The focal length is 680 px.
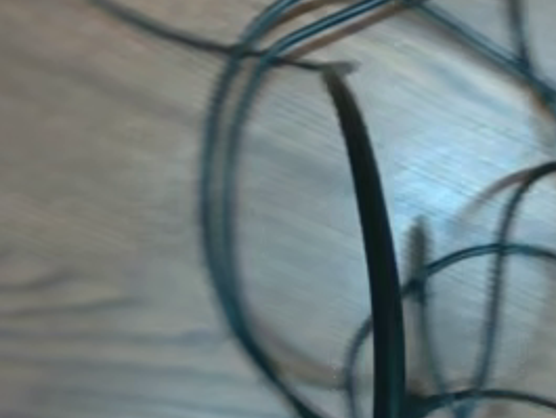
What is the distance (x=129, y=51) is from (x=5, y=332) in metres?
0.143

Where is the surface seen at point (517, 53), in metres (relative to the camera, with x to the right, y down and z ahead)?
(0.118, -0.077, 0.327)

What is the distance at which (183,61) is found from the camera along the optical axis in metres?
0.338

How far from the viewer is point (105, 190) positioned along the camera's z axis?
1.112 feet

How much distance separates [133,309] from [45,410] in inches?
2.44

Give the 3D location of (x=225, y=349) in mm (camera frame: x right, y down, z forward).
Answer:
(-24, 67, 332)

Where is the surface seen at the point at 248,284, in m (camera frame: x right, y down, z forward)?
(-0.013, 0.036, 0.333)

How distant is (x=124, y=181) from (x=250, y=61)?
8.2 cm

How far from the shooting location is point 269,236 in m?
0.333

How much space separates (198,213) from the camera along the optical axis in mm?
335

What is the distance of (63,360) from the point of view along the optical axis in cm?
33.8

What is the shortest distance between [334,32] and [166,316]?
15.8cm

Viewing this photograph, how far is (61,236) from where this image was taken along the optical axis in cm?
34.0

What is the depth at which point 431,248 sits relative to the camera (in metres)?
0.327

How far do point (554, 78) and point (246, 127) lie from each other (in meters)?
0.154

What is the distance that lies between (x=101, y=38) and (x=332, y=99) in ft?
0.366

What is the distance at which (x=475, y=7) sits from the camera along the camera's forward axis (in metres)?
0.329

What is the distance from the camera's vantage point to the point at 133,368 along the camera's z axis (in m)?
0.335
